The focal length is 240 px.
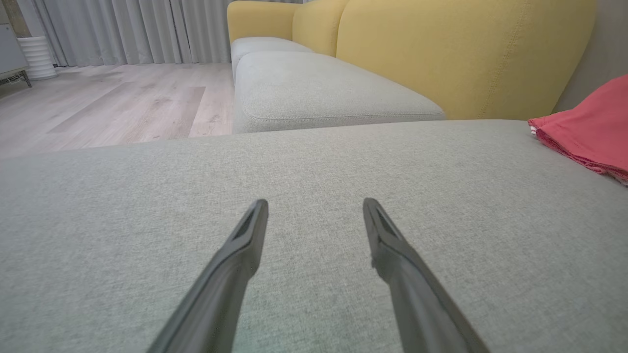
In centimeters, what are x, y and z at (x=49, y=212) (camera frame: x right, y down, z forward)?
(-20.7, 2.0, 17.6)

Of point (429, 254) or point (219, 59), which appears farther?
point (219, 59)

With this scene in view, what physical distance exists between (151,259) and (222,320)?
114 mm

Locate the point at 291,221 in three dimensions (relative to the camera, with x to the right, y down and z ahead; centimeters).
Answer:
(-1.7, 2.6, 17.6)

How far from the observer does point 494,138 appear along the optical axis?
0.349 m

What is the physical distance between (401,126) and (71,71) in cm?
365.5

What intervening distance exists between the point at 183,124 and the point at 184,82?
1124mm

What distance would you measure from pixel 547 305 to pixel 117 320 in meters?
0.239

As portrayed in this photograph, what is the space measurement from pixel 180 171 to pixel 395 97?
565 mm

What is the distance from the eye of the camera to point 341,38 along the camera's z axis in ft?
4.481

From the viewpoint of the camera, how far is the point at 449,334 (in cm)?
5.2

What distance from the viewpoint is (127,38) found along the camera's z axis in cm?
271.9

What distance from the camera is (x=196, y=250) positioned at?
0.152m

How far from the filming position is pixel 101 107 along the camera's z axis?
1.514m

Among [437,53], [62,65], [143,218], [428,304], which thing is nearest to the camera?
[428,304]

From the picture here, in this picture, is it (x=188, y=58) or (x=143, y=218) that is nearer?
(x=143, y=218)

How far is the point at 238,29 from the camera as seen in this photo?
2.318 m

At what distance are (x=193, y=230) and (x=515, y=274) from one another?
0.217 metres

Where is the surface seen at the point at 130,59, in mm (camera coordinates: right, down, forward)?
(-2257, -1567, 2831)

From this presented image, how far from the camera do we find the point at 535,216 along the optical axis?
0.195 meters

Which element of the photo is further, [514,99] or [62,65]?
[62,65]

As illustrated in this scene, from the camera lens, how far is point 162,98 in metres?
1.686

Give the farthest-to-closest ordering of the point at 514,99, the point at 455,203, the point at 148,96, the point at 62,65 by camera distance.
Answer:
the point at 62,65
the point at 148,96
the point at 514,99
the point at 455,203
